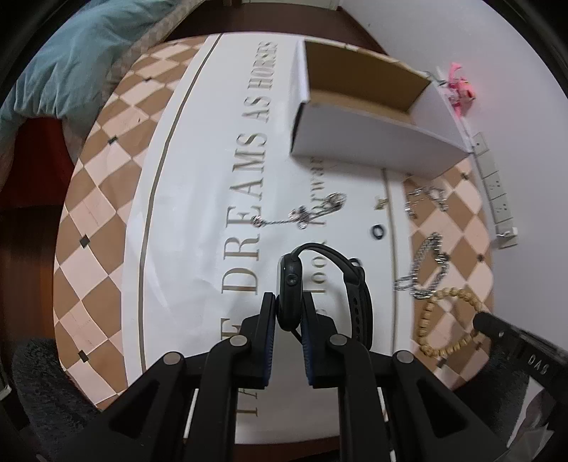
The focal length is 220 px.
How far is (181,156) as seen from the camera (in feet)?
0.593

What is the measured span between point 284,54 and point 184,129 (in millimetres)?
197

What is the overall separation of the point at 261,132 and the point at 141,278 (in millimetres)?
176

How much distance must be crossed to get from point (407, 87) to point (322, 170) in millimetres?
178

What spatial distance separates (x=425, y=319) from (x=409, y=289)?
40 millimetres

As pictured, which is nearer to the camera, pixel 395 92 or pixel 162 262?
pixel 162 262

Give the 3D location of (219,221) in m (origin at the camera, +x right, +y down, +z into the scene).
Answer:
(-0.053, -0.017, 0.173)

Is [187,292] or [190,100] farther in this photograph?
[190,100]

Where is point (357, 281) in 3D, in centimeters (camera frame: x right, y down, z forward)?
(3.9, 2.1, 11.2)

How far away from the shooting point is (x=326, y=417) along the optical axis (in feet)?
0.481

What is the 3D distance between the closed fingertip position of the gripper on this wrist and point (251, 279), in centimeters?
4.4

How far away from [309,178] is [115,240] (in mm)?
189

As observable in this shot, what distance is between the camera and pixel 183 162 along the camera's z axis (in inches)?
7.08

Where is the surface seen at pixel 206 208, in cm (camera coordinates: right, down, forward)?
(-6.6, -2.7, 17.4)

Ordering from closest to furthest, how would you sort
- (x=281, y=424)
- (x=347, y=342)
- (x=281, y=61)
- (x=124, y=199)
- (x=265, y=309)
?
(x=347, y=342) < (x=265, y=309) < (x=281, y=424) < (x=124, y=199) < (x=281, y=61)

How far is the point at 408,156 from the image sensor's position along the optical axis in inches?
6.95

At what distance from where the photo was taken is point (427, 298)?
0.181 metres

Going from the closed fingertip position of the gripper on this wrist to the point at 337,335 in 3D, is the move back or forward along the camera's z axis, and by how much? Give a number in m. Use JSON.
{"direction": "back", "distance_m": 0.049}

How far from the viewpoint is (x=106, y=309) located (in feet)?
0.465

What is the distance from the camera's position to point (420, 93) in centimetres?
19.7

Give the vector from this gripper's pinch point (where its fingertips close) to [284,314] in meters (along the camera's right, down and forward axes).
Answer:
(0.000, 0.001, -0.027)

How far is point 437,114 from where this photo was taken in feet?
0.594

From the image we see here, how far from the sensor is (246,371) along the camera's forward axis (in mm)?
68

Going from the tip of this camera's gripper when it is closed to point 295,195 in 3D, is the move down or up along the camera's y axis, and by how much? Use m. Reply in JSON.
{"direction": "up", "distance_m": 0.074}

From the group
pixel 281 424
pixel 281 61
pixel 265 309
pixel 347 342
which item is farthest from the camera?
pixel 281 61

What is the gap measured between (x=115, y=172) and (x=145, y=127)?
6.2 centimetres
